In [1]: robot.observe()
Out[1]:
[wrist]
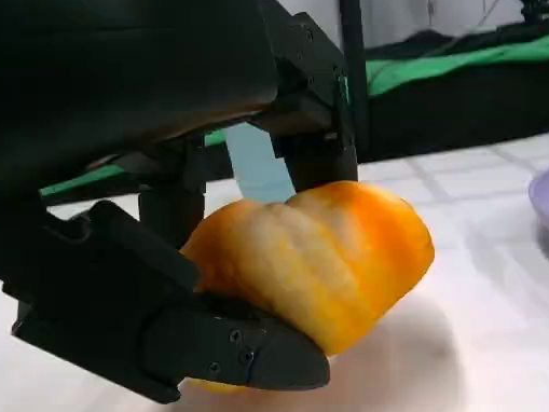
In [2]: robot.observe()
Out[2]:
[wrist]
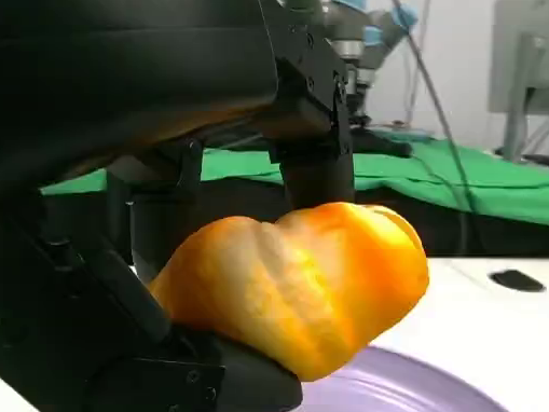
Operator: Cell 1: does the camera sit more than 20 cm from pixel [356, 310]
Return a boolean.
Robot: False
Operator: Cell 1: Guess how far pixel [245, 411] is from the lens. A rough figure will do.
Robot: About 16 cm.
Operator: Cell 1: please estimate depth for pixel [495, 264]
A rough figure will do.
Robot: About 22 cm.
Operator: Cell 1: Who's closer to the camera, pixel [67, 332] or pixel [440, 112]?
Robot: Pixel [67, 332].
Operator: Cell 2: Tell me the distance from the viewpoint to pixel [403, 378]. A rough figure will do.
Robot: About 26 cm.
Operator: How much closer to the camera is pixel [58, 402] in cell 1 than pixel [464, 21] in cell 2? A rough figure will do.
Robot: 148 cm.
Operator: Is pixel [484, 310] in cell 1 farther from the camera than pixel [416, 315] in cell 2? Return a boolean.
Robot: False
